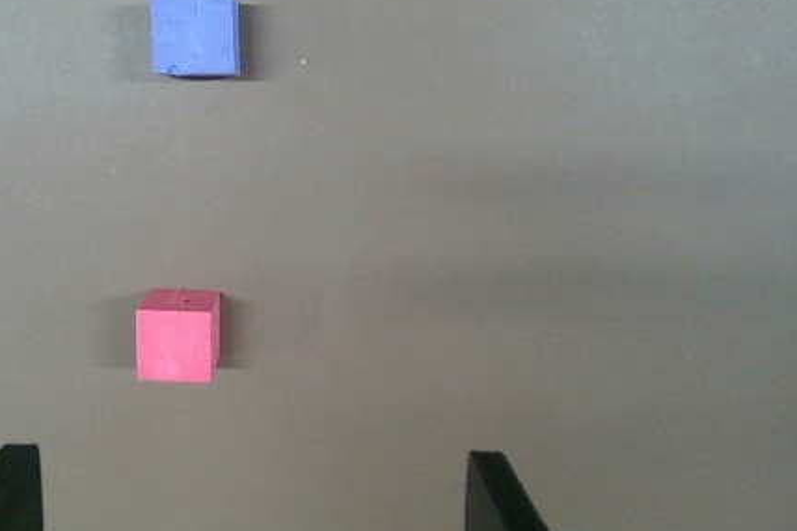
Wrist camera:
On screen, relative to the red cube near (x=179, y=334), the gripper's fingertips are lower.
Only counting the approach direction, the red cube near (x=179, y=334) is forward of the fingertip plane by 40 cm.
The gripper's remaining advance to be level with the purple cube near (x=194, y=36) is 39 cm.
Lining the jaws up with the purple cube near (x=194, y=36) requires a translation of 7 cm left and 16 cm up.
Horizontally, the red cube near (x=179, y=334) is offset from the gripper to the left.
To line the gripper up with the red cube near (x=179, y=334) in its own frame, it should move 9 cm left and 7 cm down.
